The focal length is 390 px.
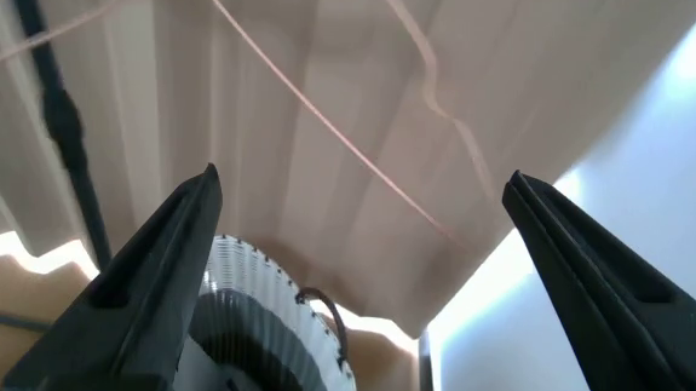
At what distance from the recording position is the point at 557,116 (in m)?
0.69

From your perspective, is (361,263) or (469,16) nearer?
(469,16)

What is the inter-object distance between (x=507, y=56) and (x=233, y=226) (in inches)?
28.16

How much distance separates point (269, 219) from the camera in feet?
3.19

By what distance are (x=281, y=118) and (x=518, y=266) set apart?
57.4cm

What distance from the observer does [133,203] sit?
0.92 metres

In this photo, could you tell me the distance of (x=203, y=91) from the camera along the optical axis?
0.70 m

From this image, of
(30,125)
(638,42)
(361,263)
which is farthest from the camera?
(361,263)

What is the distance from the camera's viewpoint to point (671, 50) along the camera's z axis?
1.950 feet

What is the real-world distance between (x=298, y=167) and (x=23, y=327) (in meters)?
0.76

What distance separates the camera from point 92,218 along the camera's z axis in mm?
500

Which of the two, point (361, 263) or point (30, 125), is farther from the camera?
point (361, 263)

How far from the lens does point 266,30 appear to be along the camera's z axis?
0.63 meters

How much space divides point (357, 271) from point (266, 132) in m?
0.53

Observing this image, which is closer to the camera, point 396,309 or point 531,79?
point 531,79

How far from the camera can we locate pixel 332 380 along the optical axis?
2.154 ft

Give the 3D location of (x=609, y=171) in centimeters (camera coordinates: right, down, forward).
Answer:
(44.4, -4.1, 68.1)

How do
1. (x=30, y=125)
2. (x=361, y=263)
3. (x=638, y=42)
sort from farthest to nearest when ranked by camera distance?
(x=361, y=263)
(x=30, y=125)
(x=638, y=42)

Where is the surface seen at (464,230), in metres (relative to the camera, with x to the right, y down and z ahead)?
(0.269, 0.082, 0.926)

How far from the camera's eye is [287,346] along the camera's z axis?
0.81 m

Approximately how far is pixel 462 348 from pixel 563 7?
76.3cm

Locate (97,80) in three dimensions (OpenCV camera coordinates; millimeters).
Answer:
(-425, -195, 657)

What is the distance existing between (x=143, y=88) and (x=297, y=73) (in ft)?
0.91
